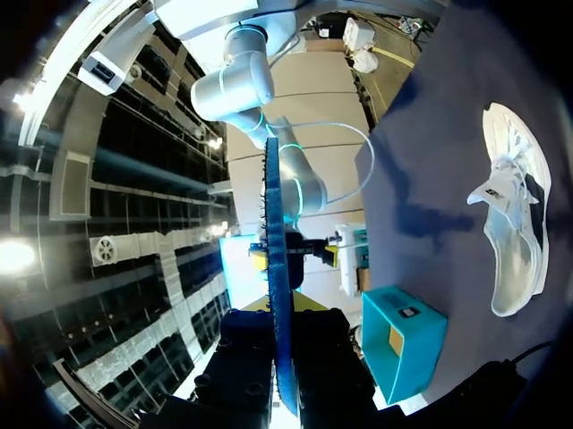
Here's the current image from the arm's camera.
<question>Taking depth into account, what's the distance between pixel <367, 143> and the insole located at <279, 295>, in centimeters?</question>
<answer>The segment joining pixel <367, 143> and the insole located at <279, 295> has a length of 87.8 centimeters.</answer>
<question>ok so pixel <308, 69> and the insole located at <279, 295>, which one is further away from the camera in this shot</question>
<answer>Between pixel <308, 69> and the insole located at <279, 295>, the greater distance from the camera belongs to pixel <308, 69>.</answer>
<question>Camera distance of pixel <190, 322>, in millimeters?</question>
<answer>The distance from the camera to pixel <190, 322> is 4555 millimeters.</answer>
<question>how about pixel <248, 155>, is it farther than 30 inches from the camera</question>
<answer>Yep</answer>
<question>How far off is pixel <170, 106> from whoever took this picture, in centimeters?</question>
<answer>Pixel <170, 106> is at a depth of 427.8 centimeters.</answer>
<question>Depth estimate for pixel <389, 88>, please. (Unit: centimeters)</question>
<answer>Seen from the camera, pixel <389, 88> lies at a depth of 141.5 centimeters.</answer>
